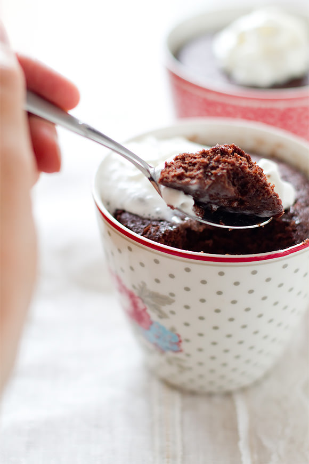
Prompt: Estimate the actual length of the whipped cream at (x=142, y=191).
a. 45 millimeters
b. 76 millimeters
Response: b

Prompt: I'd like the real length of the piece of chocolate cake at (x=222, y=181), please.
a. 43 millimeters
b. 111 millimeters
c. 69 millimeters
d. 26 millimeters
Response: a

